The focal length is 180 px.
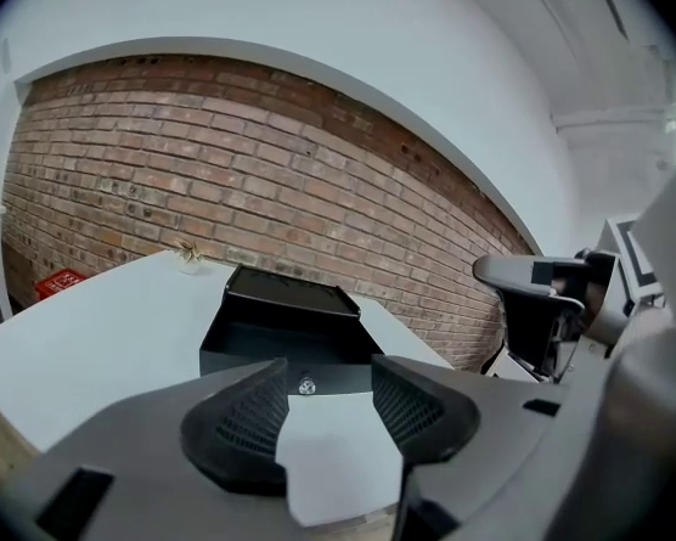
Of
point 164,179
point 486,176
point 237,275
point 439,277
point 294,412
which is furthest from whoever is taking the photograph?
point 439,277

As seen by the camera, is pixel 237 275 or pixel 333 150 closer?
pixel 237 275

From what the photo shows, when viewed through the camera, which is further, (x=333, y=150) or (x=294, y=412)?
(x=333, y=150)

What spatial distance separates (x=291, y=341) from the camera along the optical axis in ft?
0.999

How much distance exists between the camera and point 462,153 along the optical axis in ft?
1.809

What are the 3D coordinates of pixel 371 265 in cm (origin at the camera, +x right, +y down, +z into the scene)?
(13.0, -1.8, 70.3)

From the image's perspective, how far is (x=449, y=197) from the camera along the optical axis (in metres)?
0.739

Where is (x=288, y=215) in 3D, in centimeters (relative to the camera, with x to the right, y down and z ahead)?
(-15.9, -17.8, 56.4)

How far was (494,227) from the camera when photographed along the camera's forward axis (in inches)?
35.33

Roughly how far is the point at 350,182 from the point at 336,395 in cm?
60.5

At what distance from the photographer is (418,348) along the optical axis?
0.436 metres

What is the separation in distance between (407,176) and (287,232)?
51.4 centimetres

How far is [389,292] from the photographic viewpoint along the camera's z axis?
0.763 metres

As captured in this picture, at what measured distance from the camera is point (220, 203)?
1.598ft

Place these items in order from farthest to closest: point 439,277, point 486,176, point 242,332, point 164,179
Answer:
point 439,277, point 486,176, point 164,179, point 242,332

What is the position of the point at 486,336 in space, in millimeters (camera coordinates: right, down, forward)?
(1170, 521, 1188)

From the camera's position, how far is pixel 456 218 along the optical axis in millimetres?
782

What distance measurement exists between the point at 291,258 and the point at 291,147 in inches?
14.49

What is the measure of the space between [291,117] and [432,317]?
42.16 inches

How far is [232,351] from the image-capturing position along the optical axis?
0.231 metres

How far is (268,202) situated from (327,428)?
1.888ft

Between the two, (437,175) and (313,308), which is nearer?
(313,308)

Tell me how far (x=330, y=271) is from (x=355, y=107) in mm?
612
